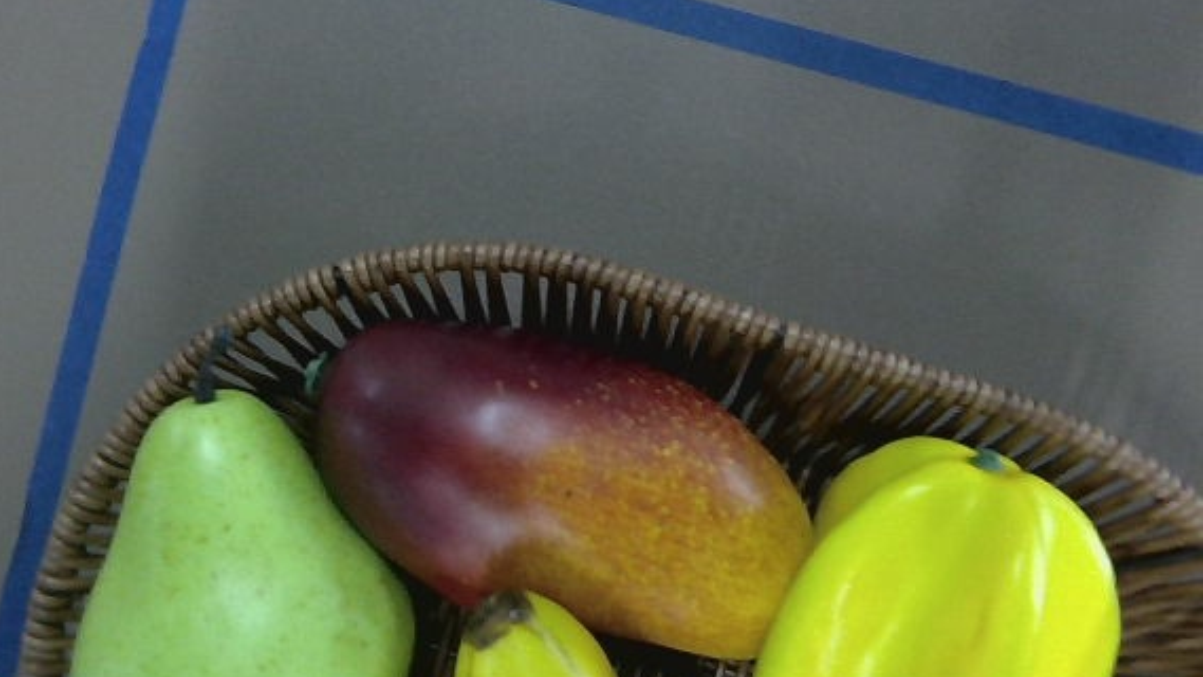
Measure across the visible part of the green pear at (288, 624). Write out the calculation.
Physical span ≈ 7.1 cm
Edge pixels: (104, 563), (409, 665)
Span in the image = √((409 - 104)² + (665 - 563)²) = 322 px
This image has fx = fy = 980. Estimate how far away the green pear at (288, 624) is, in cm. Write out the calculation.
Distance = focal length × physical span / span in the image = 980 × 7.1 / 322 = 21.6 cm
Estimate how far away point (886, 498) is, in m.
0.205
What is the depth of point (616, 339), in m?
0.239
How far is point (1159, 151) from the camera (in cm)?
25.2
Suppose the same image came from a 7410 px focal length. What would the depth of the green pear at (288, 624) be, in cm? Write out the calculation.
Distance = focal length × physical span / span in the image = 7410 × 7.1 / 322 = 163.4 cm
